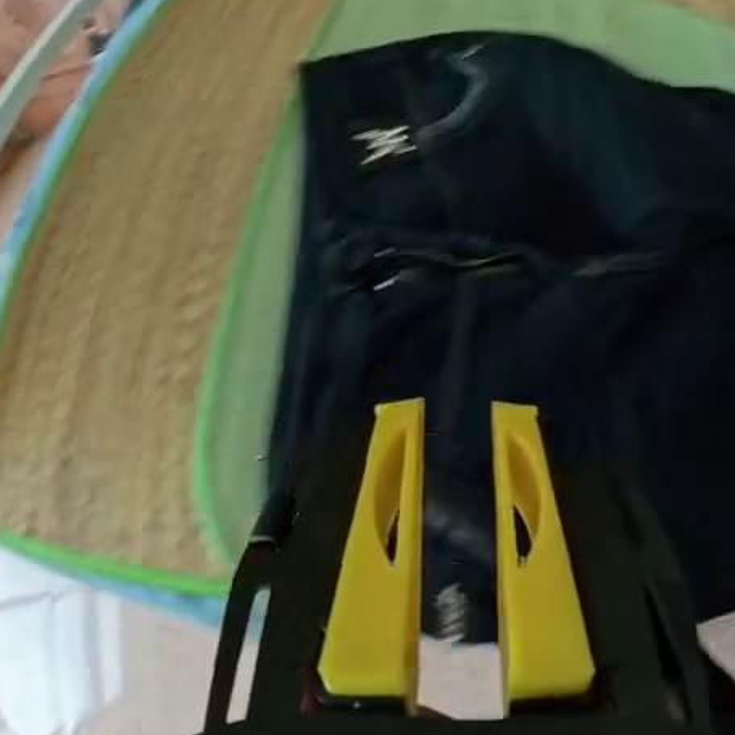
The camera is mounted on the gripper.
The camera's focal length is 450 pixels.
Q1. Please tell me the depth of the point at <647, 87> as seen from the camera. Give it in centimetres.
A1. The point at <647, 87> sits about 32.4 centimetres away.

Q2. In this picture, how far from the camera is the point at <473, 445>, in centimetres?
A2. The camera is 26.4 centimetres from the point at <473, 445>.

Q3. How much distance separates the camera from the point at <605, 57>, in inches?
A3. Maybe 13.7 inches.

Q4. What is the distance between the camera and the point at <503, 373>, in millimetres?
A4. 270 millimetres.

